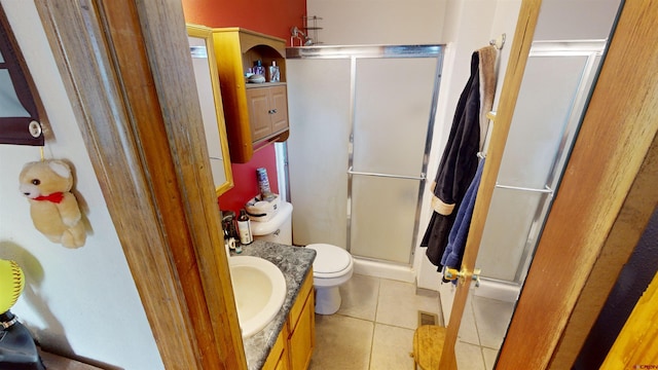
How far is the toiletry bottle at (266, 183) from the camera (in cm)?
191.2
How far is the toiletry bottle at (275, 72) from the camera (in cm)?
166.5
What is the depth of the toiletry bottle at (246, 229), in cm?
155.7
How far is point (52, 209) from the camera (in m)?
0.427
